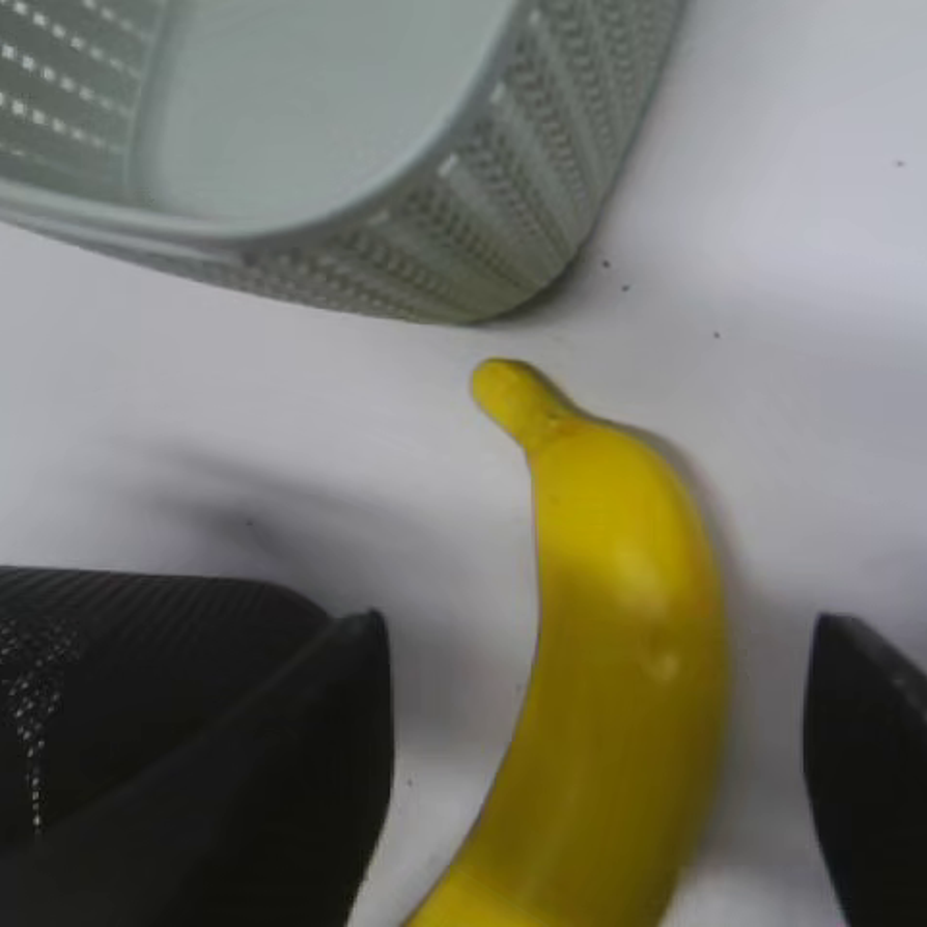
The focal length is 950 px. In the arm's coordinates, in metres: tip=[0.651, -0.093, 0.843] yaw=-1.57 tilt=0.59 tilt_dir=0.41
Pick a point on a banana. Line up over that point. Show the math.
Banana: at (588, 825)
Spot straight below the gripper: (658, 678)
Offset right in the image ≈ -0.012 m
Offset up in the image ≈ -0.024 m
Image right, in the arm's axes = (cos(yaw), sin(yaw)) = (cos(-1.57), sin(-1.57)) = (0.001, -1.000)
Image up, in the arm's axes = (-sin(yaw), cos(yaw)) = (1.000, 0.001)
Move = offset right × image right + offset up × image up = -0.012 × (0.001, -1.000) + (-0.024) × (1.000, 0.001) = (-0.024, 0.012) m
Target = tip + move = (0.651, -0.093) + (-0.024, 0.012) = (0.627, -0.081) m
Length of the move = √((-0.024)² + 0.012²) = 0.027 m
Already lined up (within 0.02 m)? 0.027 ≥ 0.02, so no
